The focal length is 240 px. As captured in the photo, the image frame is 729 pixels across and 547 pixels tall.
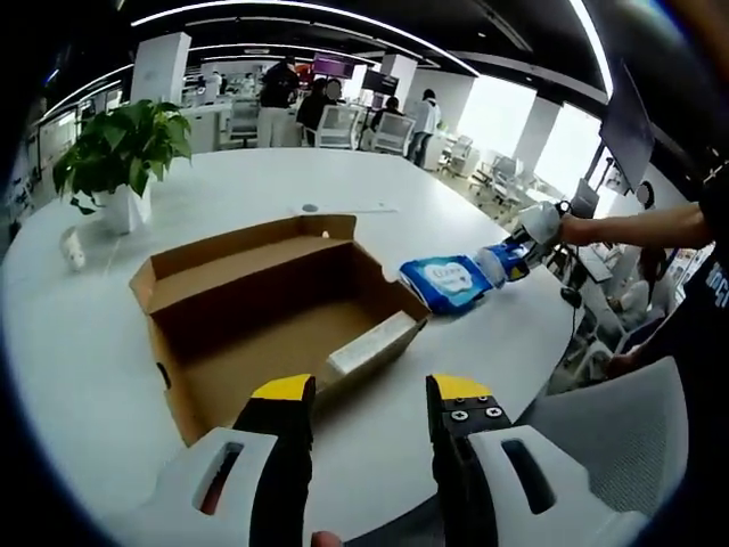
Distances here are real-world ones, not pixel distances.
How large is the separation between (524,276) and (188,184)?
923mm

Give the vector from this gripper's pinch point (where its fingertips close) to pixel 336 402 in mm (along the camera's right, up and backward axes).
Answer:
(-40, -104, -126)

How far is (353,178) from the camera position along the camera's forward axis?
2.556 feet

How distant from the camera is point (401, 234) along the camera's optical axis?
1.874 ft

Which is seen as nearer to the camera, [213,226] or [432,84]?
[213,226]

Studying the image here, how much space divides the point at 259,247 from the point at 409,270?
0.266 metres

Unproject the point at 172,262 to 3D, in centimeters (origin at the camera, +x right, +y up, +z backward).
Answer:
(-31.5, 1.4, -28.0)

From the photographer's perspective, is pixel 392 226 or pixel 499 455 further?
pixel 392 226

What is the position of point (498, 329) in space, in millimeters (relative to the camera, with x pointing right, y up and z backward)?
(239, -112, -407)

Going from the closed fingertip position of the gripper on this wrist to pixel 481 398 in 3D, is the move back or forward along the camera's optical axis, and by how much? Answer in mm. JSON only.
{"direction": "back", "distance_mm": 43}

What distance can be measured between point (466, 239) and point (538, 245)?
258 mm

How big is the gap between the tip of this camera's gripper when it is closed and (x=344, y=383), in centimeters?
13.3

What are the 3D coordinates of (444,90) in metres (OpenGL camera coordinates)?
(1.837, 4.638, -4.698)

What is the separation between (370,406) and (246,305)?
0.195 metres

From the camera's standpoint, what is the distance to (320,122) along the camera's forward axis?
219.5cm

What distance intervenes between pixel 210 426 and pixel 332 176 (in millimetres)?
761

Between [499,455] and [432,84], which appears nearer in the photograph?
[499,455]

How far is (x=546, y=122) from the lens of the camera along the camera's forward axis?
10.318 feet

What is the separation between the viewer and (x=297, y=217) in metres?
0.436

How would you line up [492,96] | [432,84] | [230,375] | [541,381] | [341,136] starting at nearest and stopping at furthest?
[230,375], [541,381], [341,136], [492,96], [432,84]

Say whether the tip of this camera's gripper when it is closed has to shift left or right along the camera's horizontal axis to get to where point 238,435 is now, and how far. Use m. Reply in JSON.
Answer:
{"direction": "left", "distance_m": 0.041}

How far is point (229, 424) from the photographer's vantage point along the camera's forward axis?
18.8 centimetres

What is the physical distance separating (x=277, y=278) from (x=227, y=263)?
9.9 centimetres

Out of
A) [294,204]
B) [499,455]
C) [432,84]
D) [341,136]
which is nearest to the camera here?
[499,455]

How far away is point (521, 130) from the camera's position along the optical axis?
11.905ft

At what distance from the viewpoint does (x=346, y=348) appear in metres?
0.241

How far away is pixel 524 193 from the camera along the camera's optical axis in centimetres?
189.6
